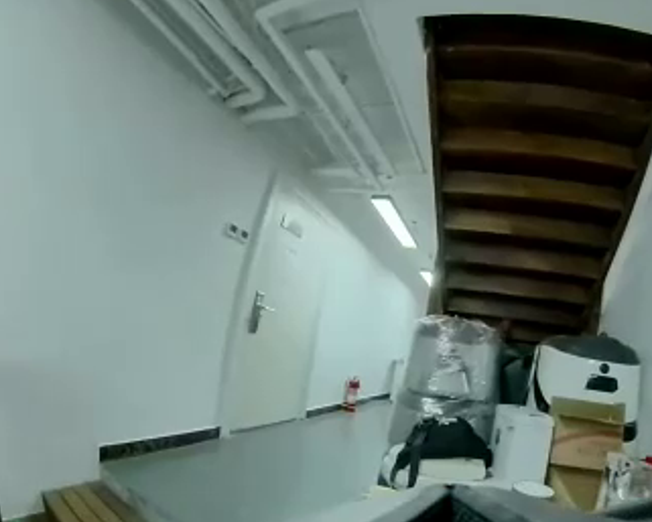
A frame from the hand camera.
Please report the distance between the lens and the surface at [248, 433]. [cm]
234.8 cm
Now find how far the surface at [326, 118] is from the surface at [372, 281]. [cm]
248.2 cm
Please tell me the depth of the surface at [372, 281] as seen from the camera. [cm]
426.4 cm
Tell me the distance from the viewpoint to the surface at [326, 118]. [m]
2.236 m
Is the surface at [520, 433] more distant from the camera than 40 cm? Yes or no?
yes
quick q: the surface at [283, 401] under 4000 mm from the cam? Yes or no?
yes
